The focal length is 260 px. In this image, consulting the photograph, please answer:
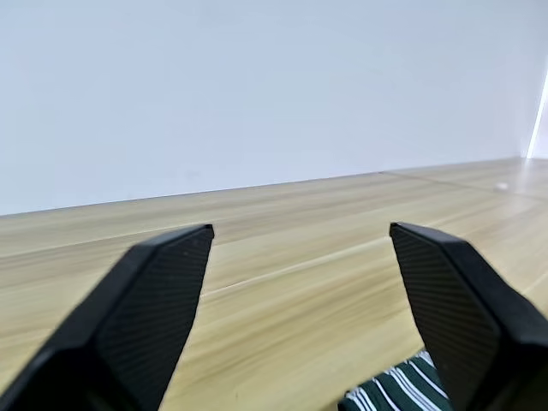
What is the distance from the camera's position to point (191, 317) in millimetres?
83

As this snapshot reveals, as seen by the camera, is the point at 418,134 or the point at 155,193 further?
the point at 418,134

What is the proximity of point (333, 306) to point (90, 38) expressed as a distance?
545 millimetres

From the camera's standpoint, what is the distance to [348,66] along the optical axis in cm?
66.7

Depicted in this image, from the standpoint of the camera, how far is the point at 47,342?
0.143ft

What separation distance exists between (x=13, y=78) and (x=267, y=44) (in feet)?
1.489

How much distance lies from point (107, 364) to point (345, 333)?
215mm

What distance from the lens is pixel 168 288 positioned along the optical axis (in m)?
0.068

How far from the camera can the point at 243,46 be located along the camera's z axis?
54.5 cm

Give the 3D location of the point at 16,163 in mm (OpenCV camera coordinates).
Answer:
(-442, -95, 431)

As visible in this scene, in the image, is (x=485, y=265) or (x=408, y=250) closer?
(x=485, y=265)

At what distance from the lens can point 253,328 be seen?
0.234 m

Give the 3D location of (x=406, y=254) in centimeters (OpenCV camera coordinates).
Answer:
(4.2, 1.2, 8.6)

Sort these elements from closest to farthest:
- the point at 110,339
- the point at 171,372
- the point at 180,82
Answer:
the point at 110,339, the point at 171,372, the point at 180,82

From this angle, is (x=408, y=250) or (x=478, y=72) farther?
(x=478, y=72)

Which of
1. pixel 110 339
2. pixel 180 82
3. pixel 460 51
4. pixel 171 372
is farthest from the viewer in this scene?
pixel 460 51

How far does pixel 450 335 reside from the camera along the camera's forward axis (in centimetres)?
6.2

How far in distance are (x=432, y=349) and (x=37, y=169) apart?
607 mm

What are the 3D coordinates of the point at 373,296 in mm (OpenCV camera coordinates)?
(99, 82, 274)

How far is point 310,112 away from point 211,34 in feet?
0.923

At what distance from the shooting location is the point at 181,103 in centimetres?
51.8

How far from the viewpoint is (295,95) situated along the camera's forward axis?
639 mm

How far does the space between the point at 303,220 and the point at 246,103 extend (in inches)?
12.36
